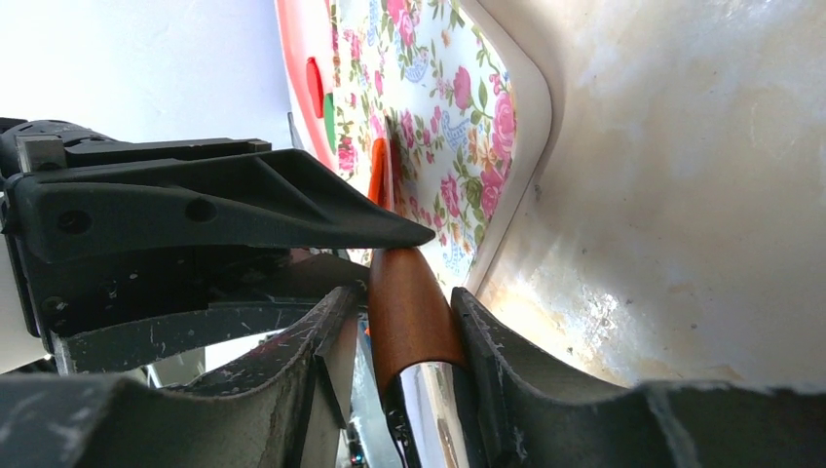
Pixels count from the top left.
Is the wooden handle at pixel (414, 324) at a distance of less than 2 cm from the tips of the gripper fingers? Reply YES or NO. NO
